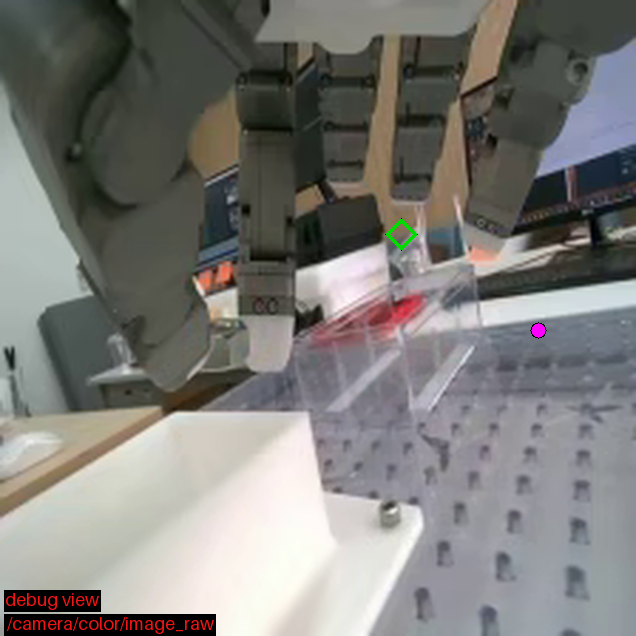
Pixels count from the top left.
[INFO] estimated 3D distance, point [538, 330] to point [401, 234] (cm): 258.4
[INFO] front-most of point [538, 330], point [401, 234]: point [538, 330]
